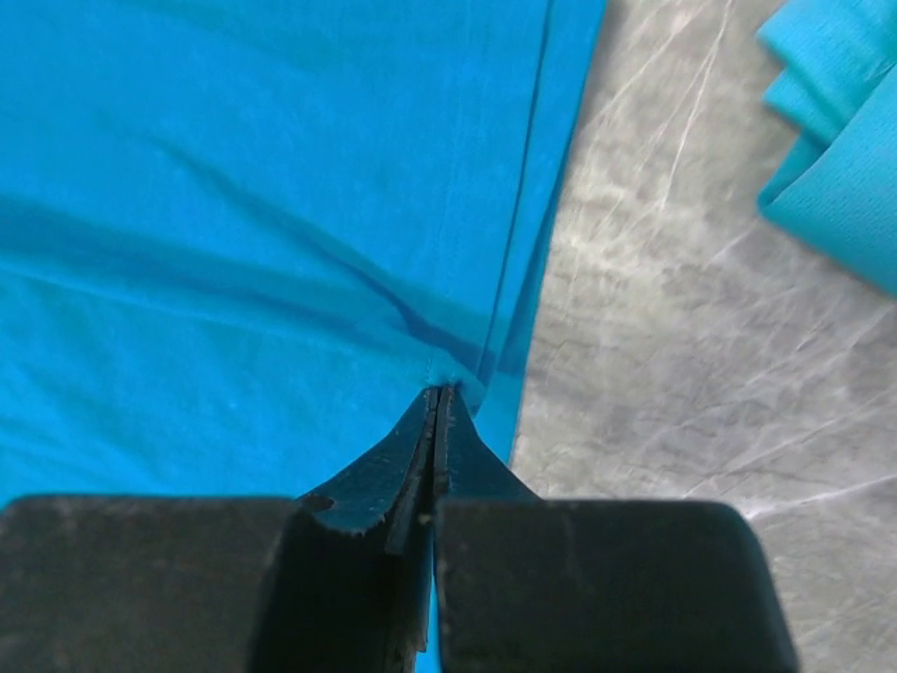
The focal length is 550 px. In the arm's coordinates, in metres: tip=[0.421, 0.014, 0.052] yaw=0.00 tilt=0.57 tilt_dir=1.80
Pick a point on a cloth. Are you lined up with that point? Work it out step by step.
Cloth: at (830, 195)
Going straight down, the gripper lands at: (458, 358)
Error right in the image ≈ 0.093 m
Error up in the image ≈ 0.055 m
Image right, in the arm's axes = (cos(yaw), sin(yaw)) = (cos(0.00), sin(0.00)) = (1.000, 0.000)
Image up, in the arm's axes = (-sin(yaw), cos(yaw)) = (0.000, 1.000)
Move = error right × image right + error up × image up = 0.093 × (1.000, 0.000) + 0.055 × (0.000, 1.000) = (0.093, 0.055) m
Target = tip + move = (0.421, 0.014) + (0.093, 0.055) = (0.514, 0.069) m
Length of the move = √(0.093² + 0.055²) = 0.108 m
Lined up (within 0.02 m)? 0.108 ≥ 0.02, so no
